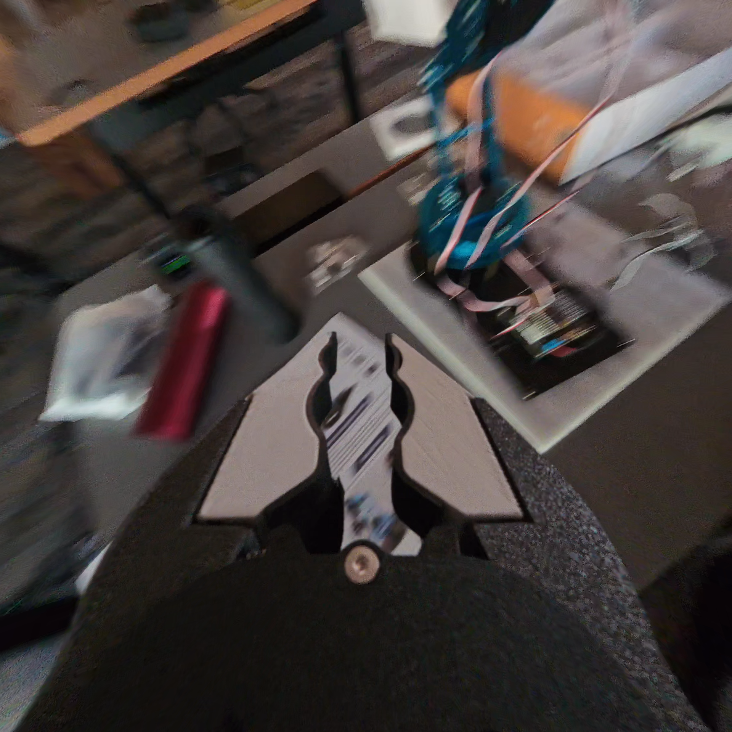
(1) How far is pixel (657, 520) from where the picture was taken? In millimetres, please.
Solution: 267 mm
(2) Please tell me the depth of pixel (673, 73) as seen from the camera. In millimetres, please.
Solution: 413 mm
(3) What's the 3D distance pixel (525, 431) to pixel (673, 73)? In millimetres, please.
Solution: 533 mm
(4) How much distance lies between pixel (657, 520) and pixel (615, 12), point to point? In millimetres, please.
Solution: 740 mm
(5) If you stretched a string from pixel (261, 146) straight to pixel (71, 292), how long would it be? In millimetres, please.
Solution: 1842 mm
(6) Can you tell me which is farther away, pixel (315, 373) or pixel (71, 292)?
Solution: Pixel (71, 292)
